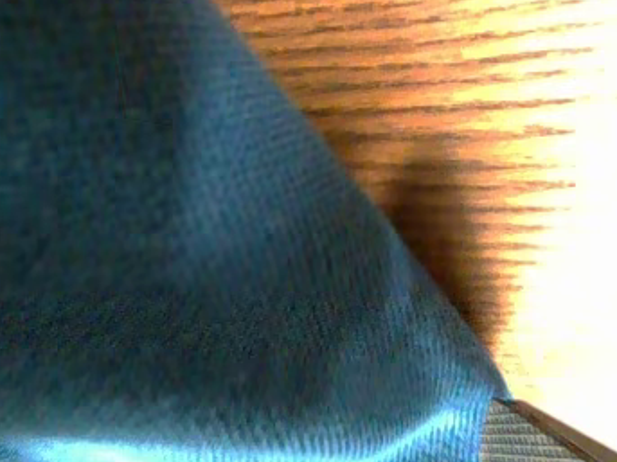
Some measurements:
### The blue fabric at (27, 247), relative to the gripper: left side or right side?
left

